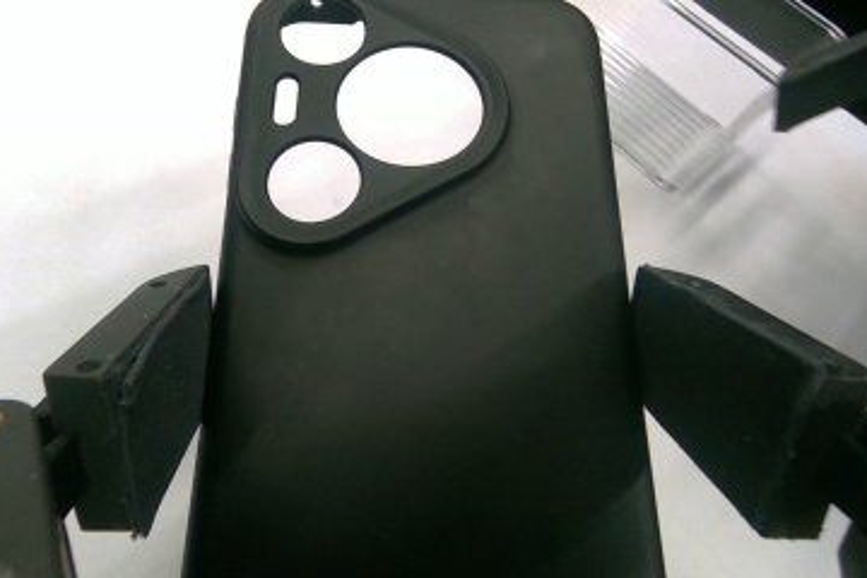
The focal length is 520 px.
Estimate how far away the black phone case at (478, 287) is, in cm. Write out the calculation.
Actual span: about 6.7 cm
Endpoints: (219, 286), (624, 289)
Span in the image = sqrt((624 - 219)^2 + (289 - 286)^2) = 405 px
Depth = focal length * actual span / span in the image = 520 * 6.7 / 405 = 8.6 cm
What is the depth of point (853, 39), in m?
0.19
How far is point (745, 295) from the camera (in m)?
0.26
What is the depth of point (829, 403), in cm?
5.8
